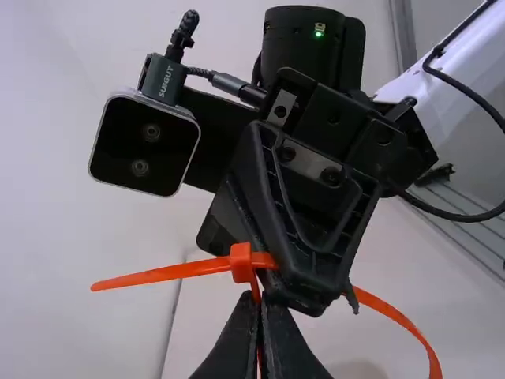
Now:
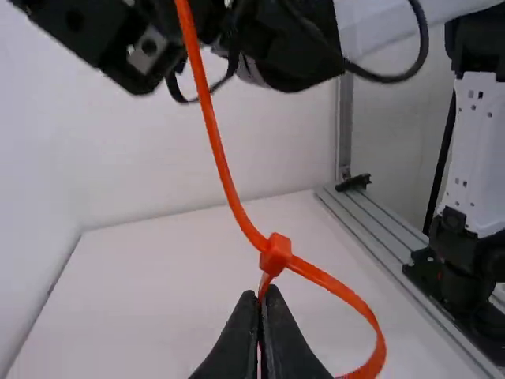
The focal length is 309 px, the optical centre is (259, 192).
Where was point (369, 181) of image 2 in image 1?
[452, 171]
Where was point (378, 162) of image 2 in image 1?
[459, 147]
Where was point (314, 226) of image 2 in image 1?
[399, 226]
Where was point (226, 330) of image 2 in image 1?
on the gripper
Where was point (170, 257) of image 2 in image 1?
hidden
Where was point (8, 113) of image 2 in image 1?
hidden
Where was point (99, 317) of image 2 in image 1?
[218, 332]
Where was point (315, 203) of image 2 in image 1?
[396, 201]
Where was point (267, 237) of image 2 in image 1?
hidden
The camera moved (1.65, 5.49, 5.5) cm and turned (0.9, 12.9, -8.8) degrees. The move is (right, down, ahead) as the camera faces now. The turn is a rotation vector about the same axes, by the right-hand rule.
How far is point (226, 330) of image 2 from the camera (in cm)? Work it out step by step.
In image 1: it moves with the camera, so can't triangulate
Depth by eye ≈ 6.7 cm
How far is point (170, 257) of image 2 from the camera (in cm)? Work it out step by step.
In image 1: hidden, so can't triangulate
Depth by eye ≈ 72.4 cm
